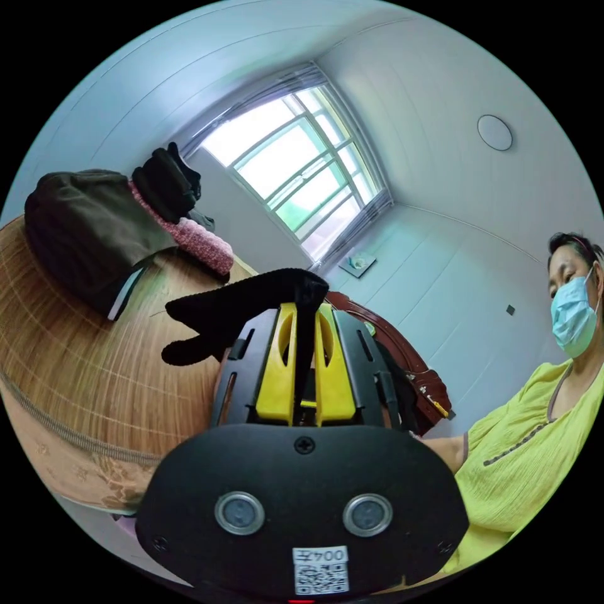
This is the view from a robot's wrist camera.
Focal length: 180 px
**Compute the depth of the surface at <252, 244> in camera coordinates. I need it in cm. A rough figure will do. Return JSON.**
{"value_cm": 262}

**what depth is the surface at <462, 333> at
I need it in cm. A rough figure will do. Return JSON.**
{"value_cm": 166}

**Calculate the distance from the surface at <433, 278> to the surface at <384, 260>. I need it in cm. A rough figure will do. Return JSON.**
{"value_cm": 93}

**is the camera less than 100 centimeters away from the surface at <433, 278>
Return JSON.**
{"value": false}

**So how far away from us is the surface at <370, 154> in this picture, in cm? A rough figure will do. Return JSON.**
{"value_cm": 248}

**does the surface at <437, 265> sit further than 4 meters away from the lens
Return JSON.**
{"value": false}

